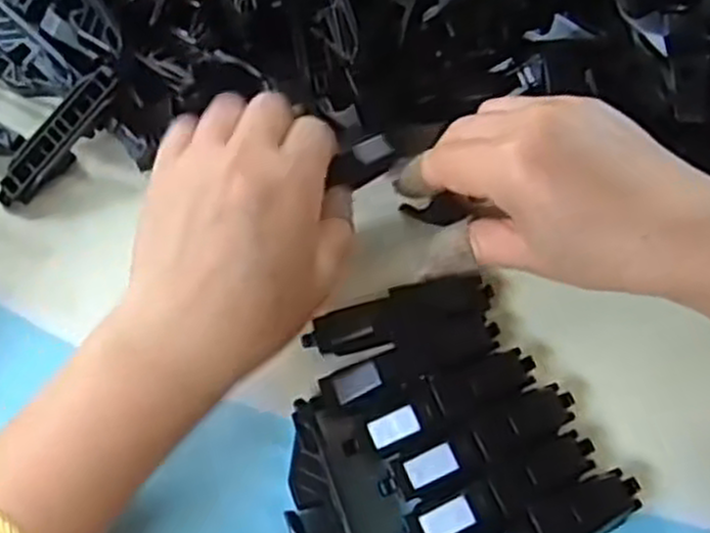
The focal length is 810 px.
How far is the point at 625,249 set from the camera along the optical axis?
0.29m

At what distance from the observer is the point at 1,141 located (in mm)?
377

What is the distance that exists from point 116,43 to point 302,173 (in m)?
0.14

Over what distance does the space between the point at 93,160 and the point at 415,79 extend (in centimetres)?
16.2

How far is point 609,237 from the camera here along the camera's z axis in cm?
29.2

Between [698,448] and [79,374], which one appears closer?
[79,374]

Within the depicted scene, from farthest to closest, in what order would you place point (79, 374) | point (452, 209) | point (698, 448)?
point (452, 209) > point (698, 448) > point (79, 374)

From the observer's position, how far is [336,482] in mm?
318

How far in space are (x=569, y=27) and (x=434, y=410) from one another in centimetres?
19.4

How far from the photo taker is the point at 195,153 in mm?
296

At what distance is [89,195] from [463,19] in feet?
0.68

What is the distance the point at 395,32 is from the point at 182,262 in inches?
7.12

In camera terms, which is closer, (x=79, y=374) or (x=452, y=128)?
(x=79, y=374)

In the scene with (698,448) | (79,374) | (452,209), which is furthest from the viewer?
(452,209)

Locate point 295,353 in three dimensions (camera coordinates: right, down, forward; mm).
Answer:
(-25, 35, 339)

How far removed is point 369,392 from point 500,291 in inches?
3.07

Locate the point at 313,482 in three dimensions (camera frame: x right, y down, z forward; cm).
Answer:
(-1.5, 7.8, 30.8)

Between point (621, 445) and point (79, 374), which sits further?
point (621, 445)

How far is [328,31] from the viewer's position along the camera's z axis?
1.222ft

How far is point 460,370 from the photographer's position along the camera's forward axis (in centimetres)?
32.3

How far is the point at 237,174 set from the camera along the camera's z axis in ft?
0.93

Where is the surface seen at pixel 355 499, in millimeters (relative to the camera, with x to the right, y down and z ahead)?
(0, 87, 318)

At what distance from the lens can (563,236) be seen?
29.9 centimetres
